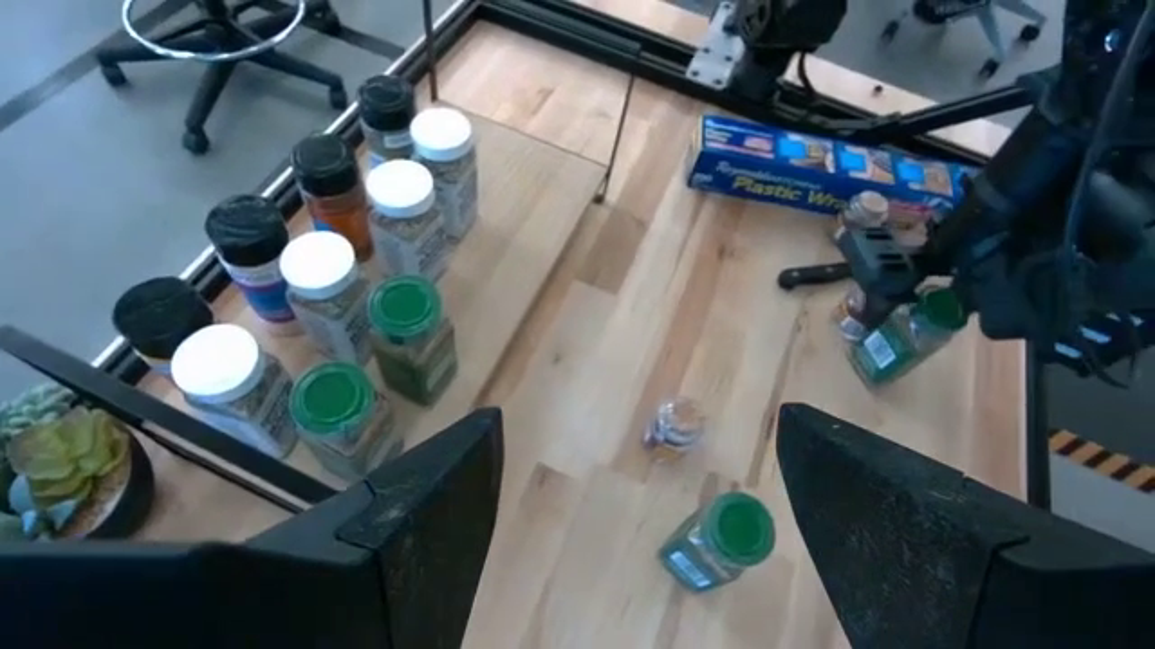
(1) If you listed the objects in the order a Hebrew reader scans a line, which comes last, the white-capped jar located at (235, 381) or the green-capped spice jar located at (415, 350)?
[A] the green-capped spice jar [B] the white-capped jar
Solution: B
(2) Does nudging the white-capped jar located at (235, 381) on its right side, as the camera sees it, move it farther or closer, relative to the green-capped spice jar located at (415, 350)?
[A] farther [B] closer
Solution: A
